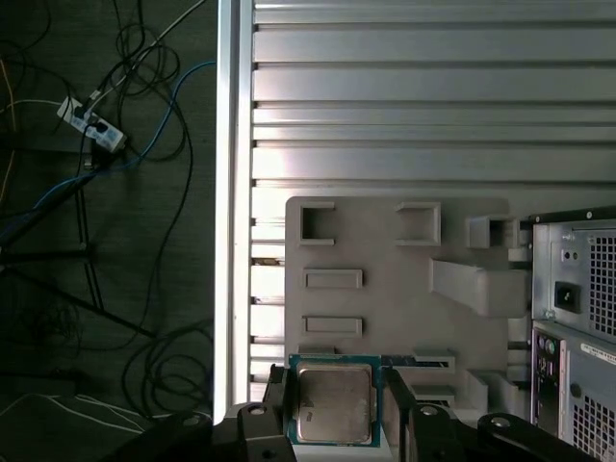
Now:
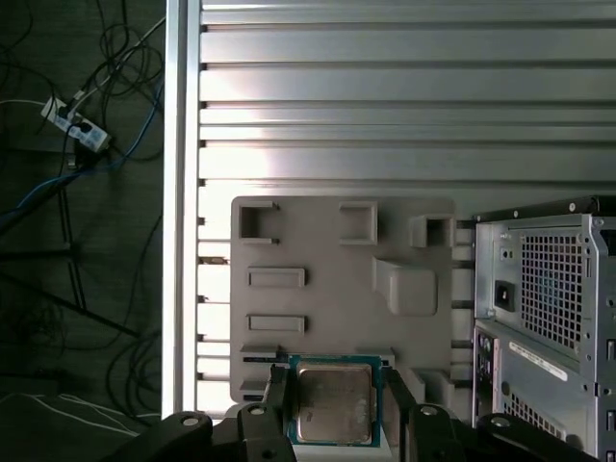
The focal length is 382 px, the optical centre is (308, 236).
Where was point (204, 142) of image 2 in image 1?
[256, 142]
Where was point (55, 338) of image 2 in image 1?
[71, 338]
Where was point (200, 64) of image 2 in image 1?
[252, 63]
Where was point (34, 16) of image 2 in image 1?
[50, 16]
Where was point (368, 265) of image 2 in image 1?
[424, 266]
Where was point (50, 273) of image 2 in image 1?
[66, 274]
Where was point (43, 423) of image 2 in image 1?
[59, 423]
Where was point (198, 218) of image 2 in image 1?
[251, 219]
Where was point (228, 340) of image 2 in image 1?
[282, 342]
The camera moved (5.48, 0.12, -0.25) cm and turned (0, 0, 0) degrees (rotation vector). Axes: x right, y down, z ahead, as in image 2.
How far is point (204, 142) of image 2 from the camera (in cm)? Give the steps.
Match in image 1: (256, 142)
Lens distortion: small
With the camera's turn undone = (256, 142) rotated by (0, 0, 0) degrees = (256, 142)
Shift in x = 256 - 204 = 52 px
Pixels from centre = 256 - 308 = -52 px
Depth = (focal length * move right - pixels from centre * move ahead) / shift = (382 * 5.48 - (-52) * (-0.25)) / 52 = (2093.36 - 13) / 52 = 2080.36 / 52 = 40.0 cm
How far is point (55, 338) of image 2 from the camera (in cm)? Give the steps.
Match in image 1: (71, 338)
Lens distortion: small
With the camera's turn undone = (71, 338) rotated by (0, 0, 0) degrees = (71, 338)
Shift in x = 71 - 55 = 16 px
Pixels from centre = 71 - 308 = -237 px
Depth = (focal length * move right - pixels from centre * move ahead) / shift = (382 * 5.48 - (-237) * (-0.25)) / 16 = (2093.36 - 59.25) / 16 = 2034.11 / 16 = 127.1 cm
